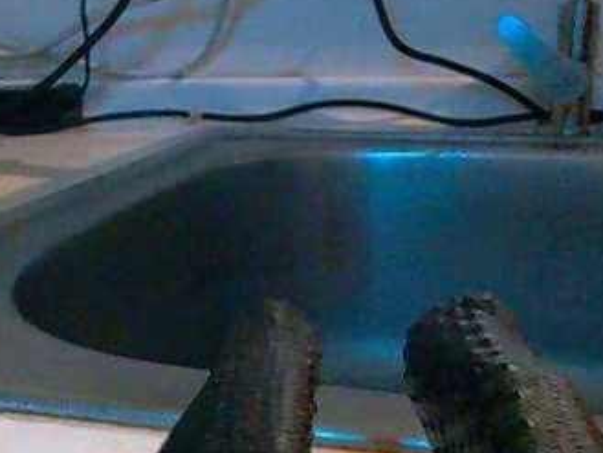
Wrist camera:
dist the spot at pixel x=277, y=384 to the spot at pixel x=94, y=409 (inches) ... 4.0
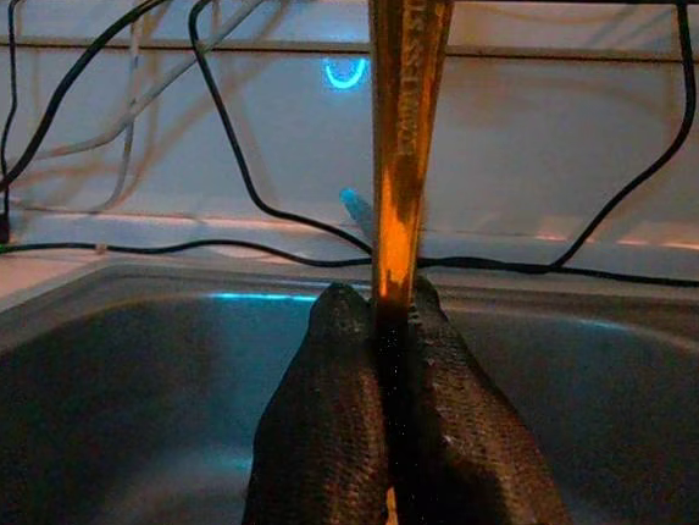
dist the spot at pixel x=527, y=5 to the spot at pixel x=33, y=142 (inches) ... 16.2
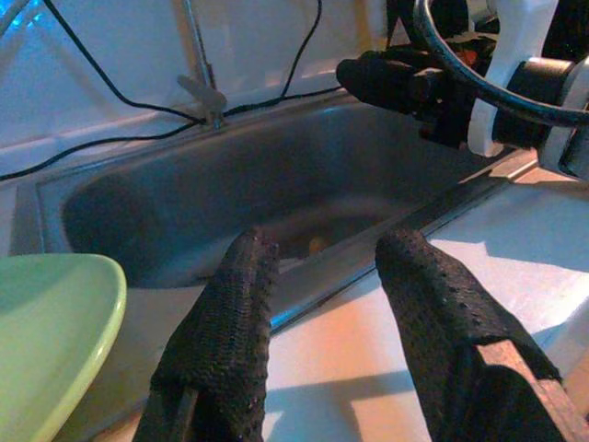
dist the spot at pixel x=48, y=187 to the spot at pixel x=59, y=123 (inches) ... 5.0
